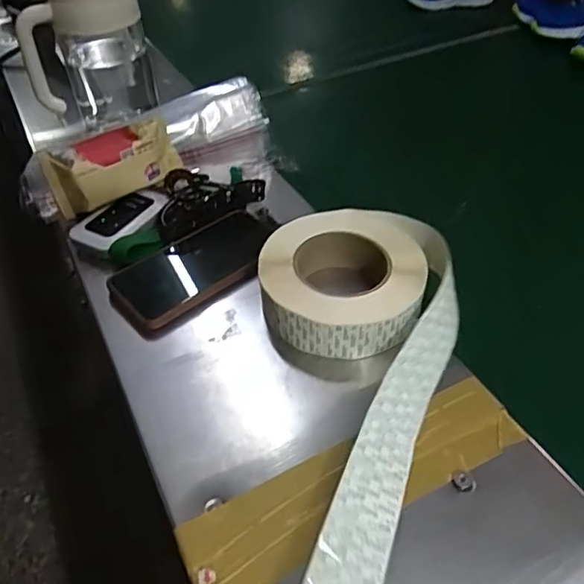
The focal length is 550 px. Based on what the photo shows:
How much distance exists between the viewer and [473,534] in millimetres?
344

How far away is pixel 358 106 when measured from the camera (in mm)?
890

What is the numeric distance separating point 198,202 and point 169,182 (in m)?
0.04

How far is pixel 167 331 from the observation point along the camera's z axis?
0.47m

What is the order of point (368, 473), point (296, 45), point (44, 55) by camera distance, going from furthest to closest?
point (296, 45) > point (44, 55) > point (368, 473)

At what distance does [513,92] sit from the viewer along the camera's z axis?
0.91m

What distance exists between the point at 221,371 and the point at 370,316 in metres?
0.12

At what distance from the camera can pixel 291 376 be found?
43.5 cm

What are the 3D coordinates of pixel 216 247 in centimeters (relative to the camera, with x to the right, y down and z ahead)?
(-7.5, -4.4, 54.7)

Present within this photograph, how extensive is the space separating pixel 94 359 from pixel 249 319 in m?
1.12

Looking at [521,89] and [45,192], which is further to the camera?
[521,89]

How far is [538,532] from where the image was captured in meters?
0.34

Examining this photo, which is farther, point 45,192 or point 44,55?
point 44,55

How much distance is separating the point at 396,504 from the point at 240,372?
15.5 cm

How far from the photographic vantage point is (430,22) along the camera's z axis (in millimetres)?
1203

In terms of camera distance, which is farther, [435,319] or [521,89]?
[521,89]

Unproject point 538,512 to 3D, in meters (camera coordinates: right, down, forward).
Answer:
(0.157, 0.140, 0.351)

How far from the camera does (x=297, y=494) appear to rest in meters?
0.36

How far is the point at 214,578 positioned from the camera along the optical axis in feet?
1.06

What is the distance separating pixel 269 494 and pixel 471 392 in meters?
0.17

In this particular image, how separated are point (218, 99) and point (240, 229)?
0.18 metres

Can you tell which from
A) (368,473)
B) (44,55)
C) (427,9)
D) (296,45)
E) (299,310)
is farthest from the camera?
(296,45)

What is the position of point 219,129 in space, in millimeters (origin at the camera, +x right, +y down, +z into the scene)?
(-83, -184, 626)
